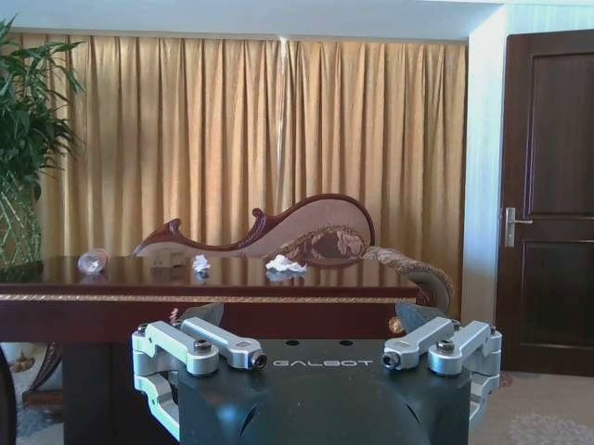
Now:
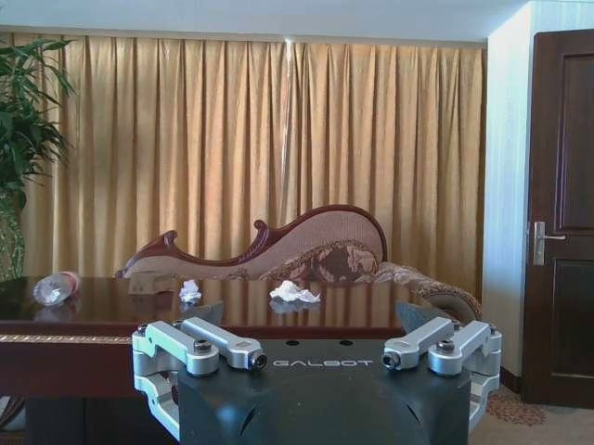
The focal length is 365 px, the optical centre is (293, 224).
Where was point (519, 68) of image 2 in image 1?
[495, 66]
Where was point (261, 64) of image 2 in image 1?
[257, 61]
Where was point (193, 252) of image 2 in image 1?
[196, 238]
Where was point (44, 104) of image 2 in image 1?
[53, 101]
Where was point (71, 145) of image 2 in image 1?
[79, 139]
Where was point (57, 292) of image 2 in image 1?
[96, 264]
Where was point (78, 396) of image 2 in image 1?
[117, 342]
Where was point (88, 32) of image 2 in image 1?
[93, 33]
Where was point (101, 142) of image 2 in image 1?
[107, 136]
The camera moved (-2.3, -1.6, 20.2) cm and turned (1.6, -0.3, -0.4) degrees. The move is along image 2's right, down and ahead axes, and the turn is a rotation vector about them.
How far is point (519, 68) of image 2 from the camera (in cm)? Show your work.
Same point in image 1: (495, 66)
Lens distortion: small
Without the rotation = (495, 66) rotated by (-1.6, 0.3, 0.4) degrees = (496, 79)
Shift in x = 496 − 519 = -23 px
Pixels from centre = 496 − 293 = 203 px
Depth = (focal length × move right − pixels from centre × move ahead) ÷ shift = (365 × (-2.3) − 203 × 20.2) ÷ (-23) = (-839.5 − 4100.6) ÷ (-23) = -4940.1 ÷ (-23) = 214.8 cm
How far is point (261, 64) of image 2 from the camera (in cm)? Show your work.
Same point in image 1: (257, 61)
Lens distortion: small
Without the rotation = (257, 61) rotated by (-1.6, 0.3, 0.4) degrees = (260, 73)
Shift in y = 73 − 64 = 9 px, too small to triangulate
Depth by eye ≈ 277.8 cm
